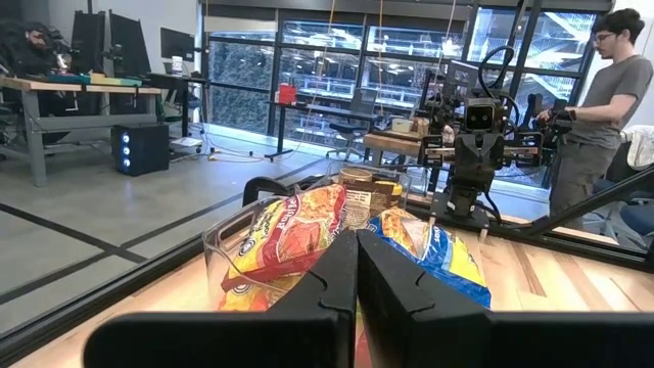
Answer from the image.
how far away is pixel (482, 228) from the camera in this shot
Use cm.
69.0
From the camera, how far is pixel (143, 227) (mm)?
2454
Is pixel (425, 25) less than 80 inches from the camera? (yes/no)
No
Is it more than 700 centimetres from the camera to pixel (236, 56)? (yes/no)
No
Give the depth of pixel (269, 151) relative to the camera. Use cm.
513.2
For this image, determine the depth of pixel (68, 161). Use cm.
371.0
